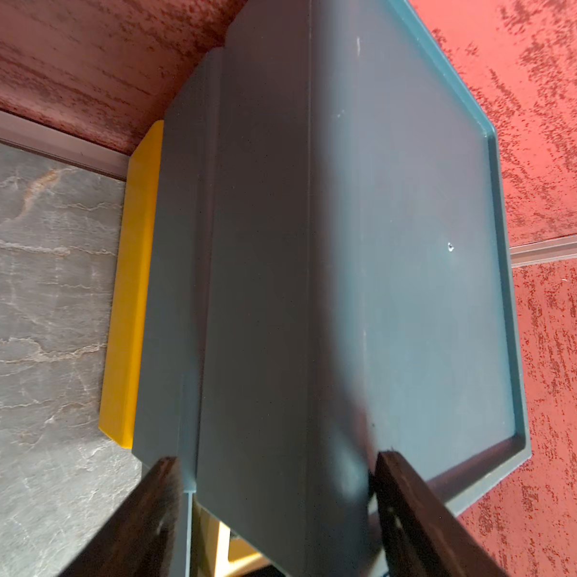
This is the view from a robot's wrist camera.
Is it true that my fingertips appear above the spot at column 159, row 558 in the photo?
Yes
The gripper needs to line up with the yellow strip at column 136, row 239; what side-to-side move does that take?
Left by 9.7 cm
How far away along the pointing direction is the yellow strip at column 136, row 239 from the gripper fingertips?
15.0 cm
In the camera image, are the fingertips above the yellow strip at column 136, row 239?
No
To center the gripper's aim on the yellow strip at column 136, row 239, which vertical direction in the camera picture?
Up
